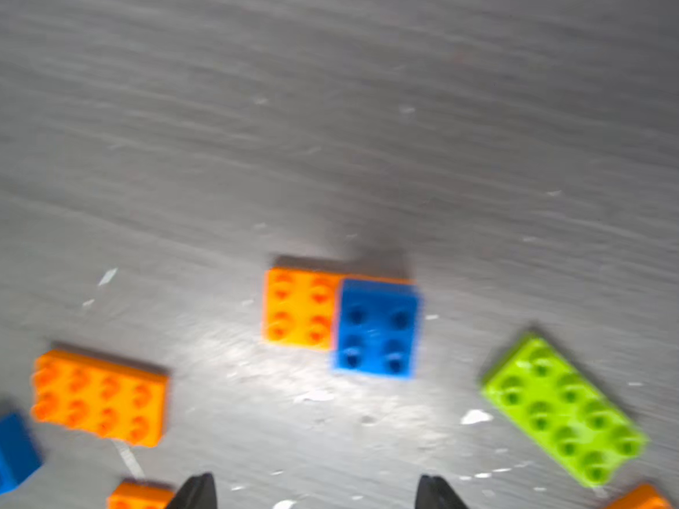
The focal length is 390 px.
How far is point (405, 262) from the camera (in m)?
0.17
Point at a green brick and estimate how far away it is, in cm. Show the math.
Pixel: (534, 387)
Endpoints: (505, 359), (620, 465)
Size in the image = sqrt((620 - 505)^2 + (465 - 359)^2) = 156 px
Actual size: about 6.4 cm
Distance from the camera = focal length * actual size / size in the image = 390 * 6.4 / 156 = 16.0 cm
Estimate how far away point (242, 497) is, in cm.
20.0
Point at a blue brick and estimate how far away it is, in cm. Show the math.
Pixel: (379, 307)
Endpoints: (337, 323), (416, 332)
Size in the image = sqrt((416 - 337)^2 + (332 - 323)^2) = 80 px
Actual size: about 2.9 cm
Distance from the camera = focal length * actual size / size in the image = 390 * 2.9 / 80 = 14.1 cm
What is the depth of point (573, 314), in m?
0.16
